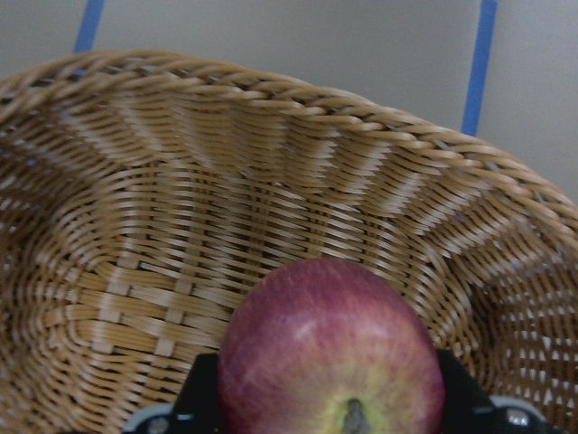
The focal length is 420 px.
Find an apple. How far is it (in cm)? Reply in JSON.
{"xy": [328, 353], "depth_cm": 12.9}
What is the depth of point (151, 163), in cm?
22.5
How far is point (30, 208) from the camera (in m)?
0.21
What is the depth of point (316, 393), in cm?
12.8
